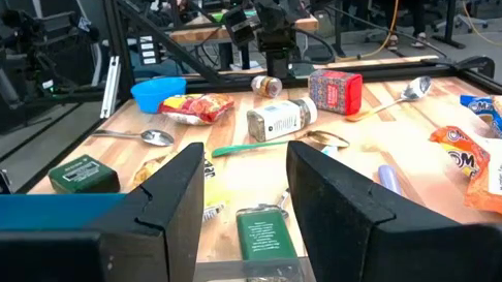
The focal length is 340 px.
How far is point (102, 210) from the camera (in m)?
0.32
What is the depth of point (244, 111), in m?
0.66
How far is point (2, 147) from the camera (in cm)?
259.0
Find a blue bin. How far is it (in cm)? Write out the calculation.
Position in the image: (171, 86)
Edge pixels: (138, 102), (184, 79)
Apparent span = √((184 − 138)² + (102 − 79)²) = 51 px
True span ≈ 11.5 cm
Depth = focal length × true span / apparent span = 340 × 11.5 / 51 = 76.7 cm
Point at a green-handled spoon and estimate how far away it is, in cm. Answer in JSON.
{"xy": [320, 136], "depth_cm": 48.8}
